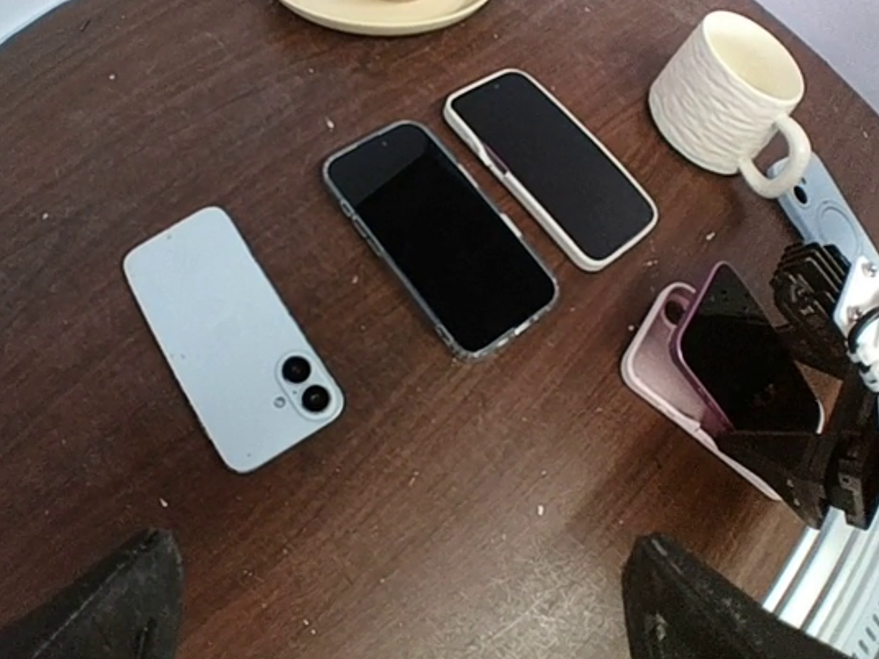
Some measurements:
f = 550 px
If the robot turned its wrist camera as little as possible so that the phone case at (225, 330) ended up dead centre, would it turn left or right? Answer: left
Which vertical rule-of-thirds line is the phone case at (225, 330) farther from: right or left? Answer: right
